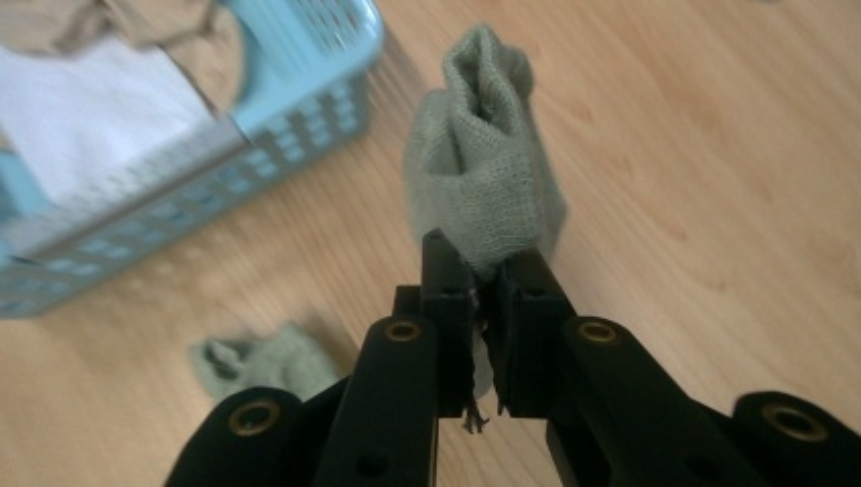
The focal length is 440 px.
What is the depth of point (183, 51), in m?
0.230
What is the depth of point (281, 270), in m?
0.222
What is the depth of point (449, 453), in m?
0.209
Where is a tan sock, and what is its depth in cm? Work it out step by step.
Location: (208, 53)
Edge pixels: (191, 81), (241, 40)
Apparent size = sqrt((241 - 191)**2 + (81 - 40)**2) = 65 px
Actual size ~ 3.4 cm
Depth = focal length * actual size / apparent size = 440 * 3.4 / 65 = 23.0 cm
